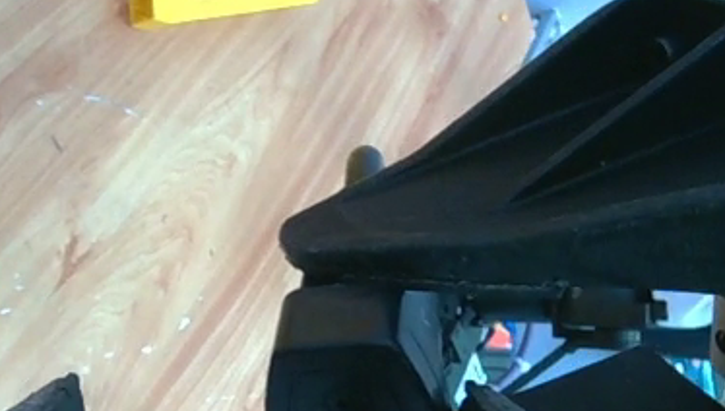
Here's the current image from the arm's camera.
[INFO] viewer distance to the spot at (545,404): 180 mm
[INFO] distance from camera to the spot at (415,375): 123 mm
[INFO] viewer distance to the spot at (359,223): 140 mm
[INFO] which nearer the spot at (627,16) vs the spot at (229,154): the spot at (627,16)
[INFO] depth of the spot at (30,37): 323 mm
[INFO] the spot at (31,375) distance to camera: 310 mm
